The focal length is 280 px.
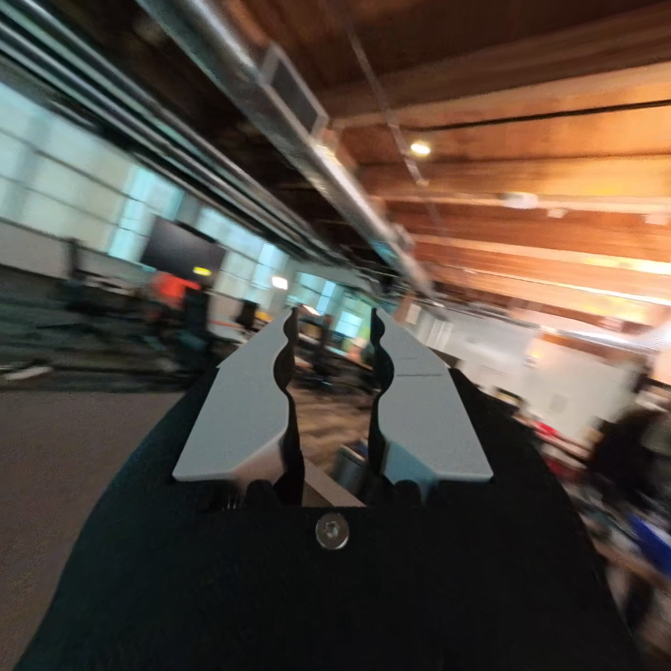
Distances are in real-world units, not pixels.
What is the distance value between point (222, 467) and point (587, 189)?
12.363ft

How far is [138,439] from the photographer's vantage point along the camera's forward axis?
0.445 m

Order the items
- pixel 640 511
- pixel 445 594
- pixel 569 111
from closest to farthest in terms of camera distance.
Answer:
pixel 445 594 < pixel 640 511 < pixel 569 111

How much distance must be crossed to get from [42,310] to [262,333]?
493.6cm

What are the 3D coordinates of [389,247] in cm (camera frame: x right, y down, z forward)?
(86.3, -140.5, 449.9)

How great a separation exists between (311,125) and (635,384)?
21.268 feet

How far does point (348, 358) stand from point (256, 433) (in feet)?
15.034

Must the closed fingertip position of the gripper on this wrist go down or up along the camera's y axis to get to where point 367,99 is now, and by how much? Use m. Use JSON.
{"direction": "up", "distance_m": 2.207}

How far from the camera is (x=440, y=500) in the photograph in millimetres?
61

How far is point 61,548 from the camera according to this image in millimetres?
258

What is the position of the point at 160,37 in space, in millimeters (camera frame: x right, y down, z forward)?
(-1735, -2949, 2787)

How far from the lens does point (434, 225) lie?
185.56 inches

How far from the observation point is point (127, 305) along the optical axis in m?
4.664

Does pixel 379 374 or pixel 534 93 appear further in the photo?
pixel 534 93

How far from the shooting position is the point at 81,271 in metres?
2.654

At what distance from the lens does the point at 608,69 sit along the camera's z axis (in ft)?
5.437

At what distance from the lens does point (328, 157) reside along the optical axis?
2922 millimetres

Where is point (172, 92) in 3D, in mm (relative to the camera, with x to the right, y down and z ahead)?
(-2264, -3363, 3901)

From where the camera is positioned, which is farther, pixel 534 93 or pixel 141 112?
pixel 141 112

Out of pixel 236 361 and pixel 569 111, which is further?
pixel 569 111

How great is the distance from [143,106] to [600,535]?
5.554 meters

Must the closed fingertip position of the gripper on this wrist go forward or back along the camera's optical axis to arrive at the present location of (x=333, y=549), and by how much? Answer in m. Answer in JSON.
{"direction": "back", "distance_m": 0.105}

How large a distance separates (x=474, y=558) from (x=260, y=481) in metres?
0.042

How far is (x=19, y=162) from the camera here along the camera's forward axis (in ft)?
15.585

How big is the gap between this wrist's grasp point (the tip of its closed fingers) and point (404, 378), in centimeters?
7.2

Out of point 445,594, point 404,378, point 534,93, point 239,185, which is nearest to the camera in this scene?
point 445,594

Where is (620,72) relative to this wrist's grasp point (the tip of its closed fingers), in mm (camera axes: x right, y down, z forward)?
(1653, -1515, 1481)
